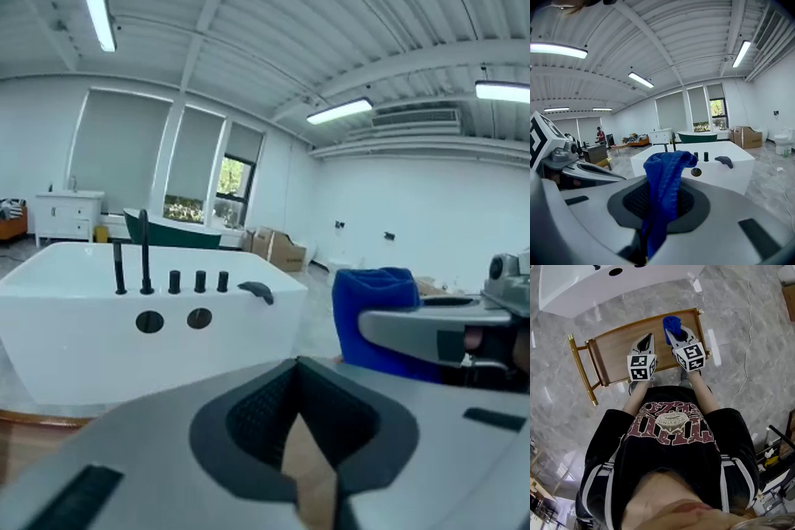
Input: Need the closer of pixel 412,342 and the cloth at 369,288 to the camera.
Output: pixel 412,342
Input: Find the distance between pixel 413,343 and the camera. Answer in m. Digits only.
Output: 0.1
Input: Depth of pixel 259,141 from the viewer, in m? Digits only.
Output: 3.6
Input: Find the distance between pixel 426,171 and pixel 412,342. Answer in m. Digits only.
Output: 3.5
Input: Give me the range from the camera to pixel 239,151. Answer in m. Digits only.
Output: 3.5
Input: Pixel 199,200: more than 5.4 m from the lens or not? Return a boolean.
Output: False
